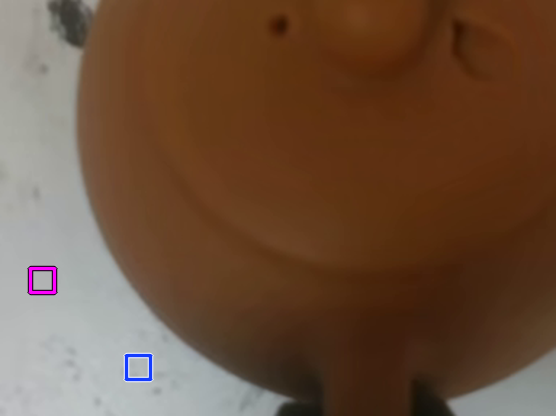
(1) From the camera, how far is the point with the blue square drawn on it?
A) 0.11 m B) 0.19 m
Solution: B
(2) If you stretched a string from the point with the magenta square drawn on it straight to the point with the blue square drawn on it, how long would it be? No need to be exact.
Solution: 0.03 m
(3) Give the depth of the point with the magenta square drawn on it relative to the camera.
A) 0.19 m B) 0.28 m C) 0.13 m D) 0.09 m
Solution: A
